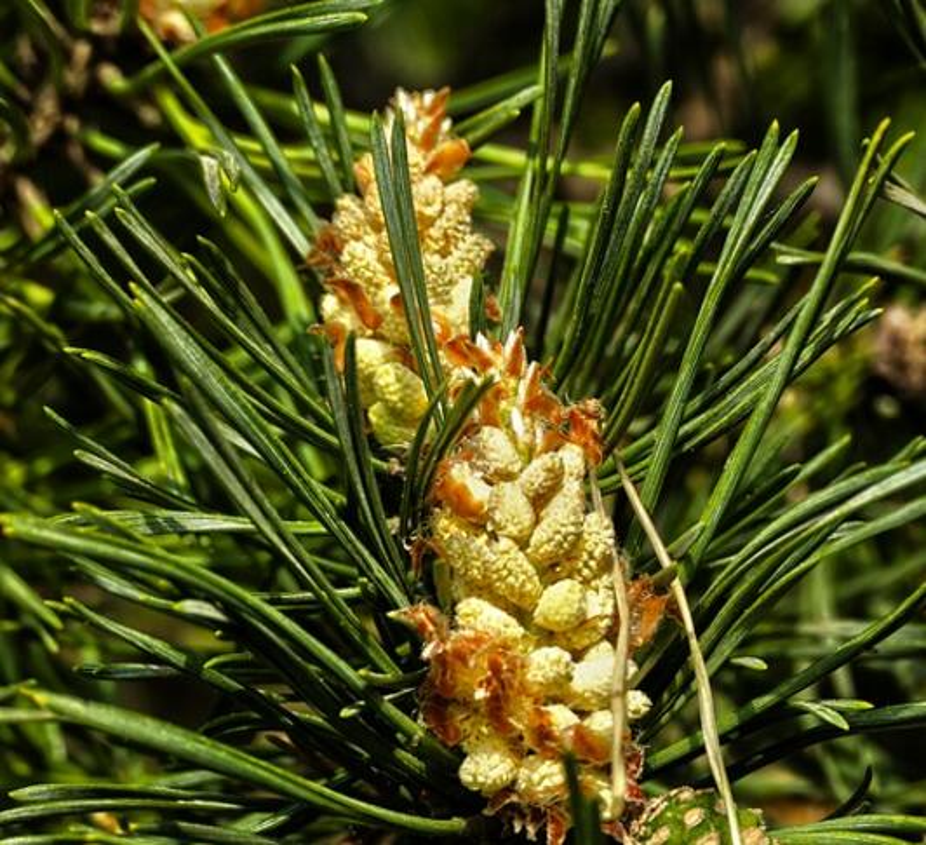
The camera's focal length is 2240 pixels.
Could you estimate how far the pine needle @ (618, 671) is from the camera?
Approx. 19.4 cm

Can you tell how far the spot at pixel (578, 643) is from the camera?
Approx. 20.3 cm

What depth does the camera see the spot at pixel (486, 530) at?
Approx. 20.4 cm

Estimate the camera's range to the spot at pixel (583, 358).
Approx. 22.1 cm

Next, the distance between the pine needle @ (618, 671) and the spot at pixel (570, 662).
Approx. 0.6 cm

